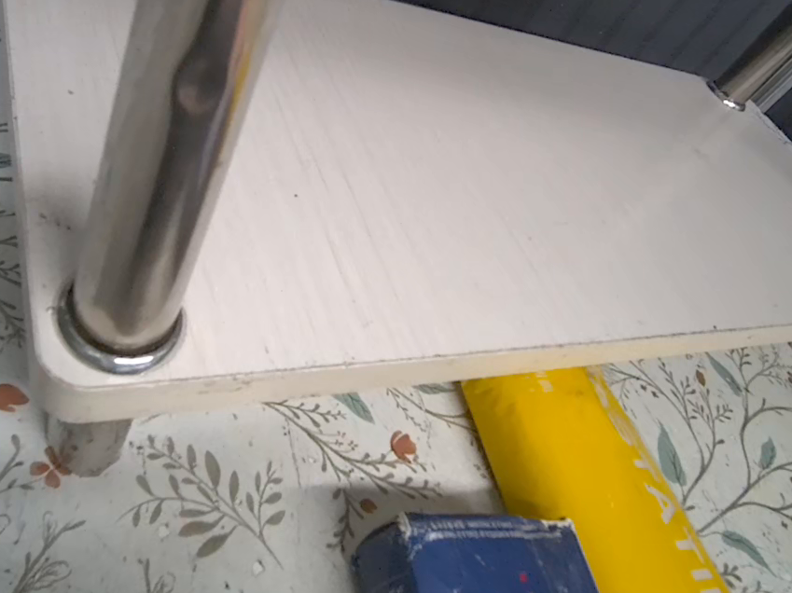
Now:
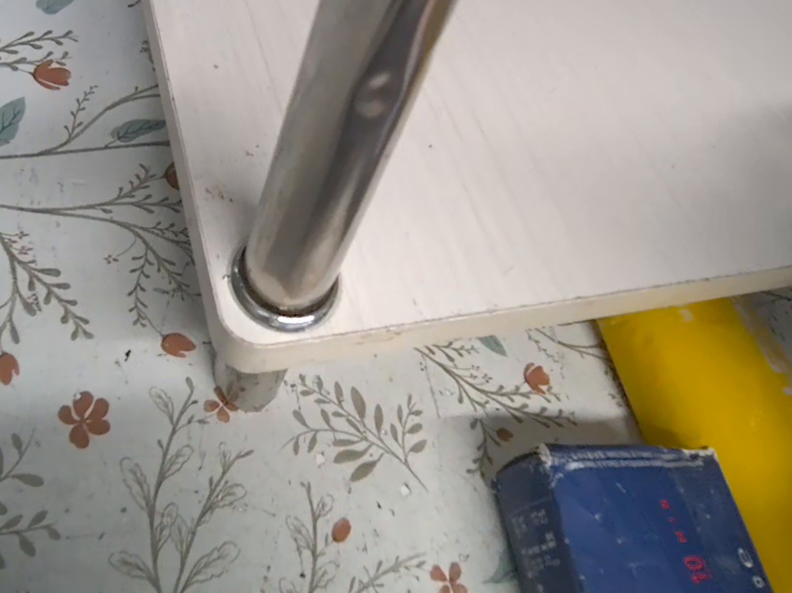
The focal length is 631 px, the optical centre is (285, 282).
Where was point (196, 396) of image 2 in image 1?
[22, 457]
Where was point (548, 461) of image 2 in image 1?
[408, 531]
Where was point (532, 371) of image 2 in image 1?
[399, 439]
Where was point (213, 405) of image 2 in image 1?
[41, 467]
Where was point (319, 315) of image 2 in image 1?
[157, 357]
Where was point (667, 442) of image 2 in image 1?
[528, 513]
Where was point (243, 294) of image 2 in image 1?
[68, 329]
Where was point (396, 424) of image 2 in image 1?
[252, 493]
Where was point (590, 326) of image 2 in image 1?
[456, 394]
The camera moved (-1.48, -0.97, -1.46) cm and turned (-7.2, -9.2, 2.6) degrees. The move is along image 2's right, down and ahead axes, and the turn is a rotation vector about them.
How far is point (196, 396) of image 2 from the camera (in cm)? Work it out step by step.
In image 1: (22, 457)
Lens distortion: small, but non-square pixels can throw off triangulation
Depth by eye: about 21.9 cm
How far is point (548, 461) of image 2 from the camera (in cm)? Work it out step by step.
In image 1: (408, 531)
Lens distortion: small, but non-square pixels can throw off triangulation
Depth by eye: about 19.8 cm
